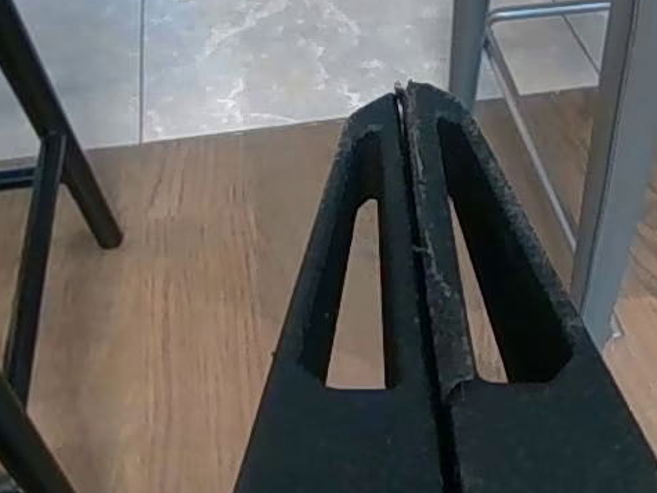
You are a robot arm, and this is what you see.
### Based on this photo, what's the distance between the surface at x=0, y=418 and the surface at x=498, y=96 (centimeters)?
75.0 centimetres

### Relative to the camera, is the surface at x=154, y=418 farther off than the surface at x=498, y=96?
No

### Give the depth of the surface at x=93, y=255 relative to the camera. (Unit: centimeters)
98.6 centimetres

### Figure out whether the surface at x=127, y=245 or the surface at x=0, y=418 is nearer the camera.
The surface at x=0, y=418

### What is the true 3D distance from the surface at x=213, y=312 to the surface at x=93, y=255 (centimeters)?
16.1 centimetres

### What's the range from the camera to the surface at x=441, y=14 (centimeters)?
125.8 centimetres

### What distance separates the surface at x=441, y=14 from the surface at x=154, y=418 (centimeters)?
71.3 centimetres

### The surface at x=213, y=312 is how far from the camera (centimeters)?
93.0 centimetres

